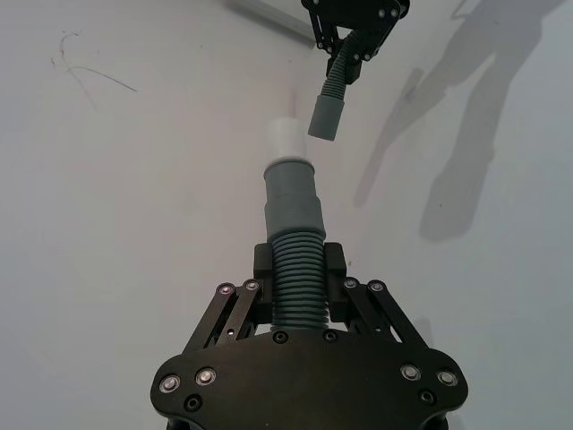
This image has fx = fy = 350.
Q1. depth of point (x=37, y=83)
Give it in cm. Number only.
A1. 43.0

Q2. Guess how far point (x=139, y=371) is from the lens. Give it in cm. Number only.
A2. 34.8

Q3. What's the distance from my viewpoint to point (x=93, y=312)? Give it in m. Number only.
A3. 0.352

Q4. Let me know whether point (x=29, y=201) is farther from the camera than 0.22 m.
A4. yes

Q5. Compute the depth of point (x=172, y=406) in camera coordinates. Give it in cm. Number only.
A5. 9.8

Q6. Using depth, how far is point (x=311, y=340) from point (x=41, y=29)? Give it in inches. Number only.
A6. 21.7

